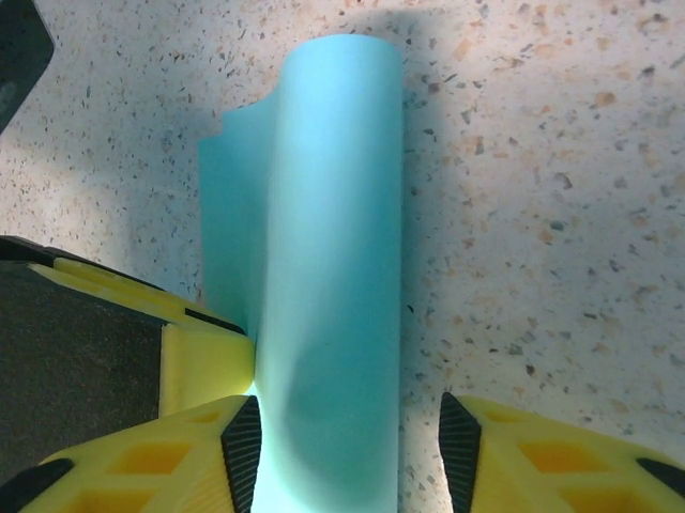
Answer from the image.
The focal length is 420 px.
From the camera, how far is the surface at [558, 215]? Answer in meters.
0.098
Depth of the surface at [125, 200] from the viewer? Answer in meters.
0.182
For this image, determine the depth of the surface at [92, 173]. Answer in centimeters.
19.5
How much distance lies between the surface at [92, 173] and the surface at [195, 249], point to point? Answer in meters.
0.079
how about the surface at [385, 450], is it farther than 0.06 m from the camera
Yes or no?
yes
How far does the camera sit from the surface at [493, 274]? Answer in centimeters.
10.6
